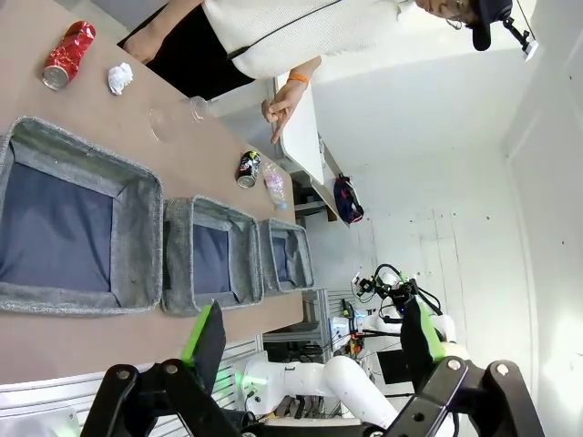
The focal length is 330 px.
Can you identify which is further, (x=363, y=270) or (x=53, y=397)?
(x=363, y=270)

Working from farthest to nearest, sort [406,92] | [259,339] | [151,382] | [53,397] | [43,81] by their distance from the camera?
[406,92] → [259,339] → [53,397] → [43,81] → [151,382]

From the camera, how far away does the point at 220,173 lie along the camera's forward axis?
33.82 inches

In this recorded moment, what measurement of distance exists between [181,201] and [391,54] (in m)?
1.924

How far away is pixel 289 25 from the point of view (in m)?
0.704

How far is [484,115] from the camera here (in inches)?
101.72

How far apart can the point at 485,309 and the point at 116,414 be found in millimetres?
3636

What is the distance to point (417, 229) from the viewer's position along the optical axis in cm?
334.0

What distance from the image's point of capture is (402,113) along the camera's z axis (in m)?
2.604

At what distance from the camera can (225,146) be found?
902 millimetres

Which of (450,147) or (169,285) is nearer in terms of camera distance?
(169,285)

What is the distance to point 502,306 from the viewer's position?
289.9 centimetres

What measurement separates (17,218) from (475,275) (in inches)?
140.88

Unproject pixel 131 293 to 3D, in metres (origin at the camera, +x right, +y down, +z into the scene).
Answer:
(-0.268, 0.117, 0.489)

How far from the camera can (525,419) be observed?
0.205ft

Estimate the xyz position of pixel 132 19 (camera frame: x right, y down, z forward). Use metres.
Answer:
(-0.922, -1.150, 1.462)

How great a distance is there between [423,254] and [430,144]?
3.757ft

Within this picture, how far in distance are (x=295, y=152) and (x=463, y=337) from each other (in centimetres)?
275.9

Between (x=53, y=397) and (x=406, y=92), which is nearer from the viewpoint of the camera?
(x=53, y=397)

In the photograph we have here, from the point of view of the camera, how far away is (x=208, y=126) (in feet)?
2.725

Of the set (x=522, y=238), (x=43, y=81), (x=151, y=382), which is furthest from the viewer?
(x=522, y=238)

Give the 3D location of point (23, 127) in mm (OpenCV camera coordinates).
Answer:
(-334, -116, 294)

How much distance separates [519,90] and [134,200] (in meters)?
2.931
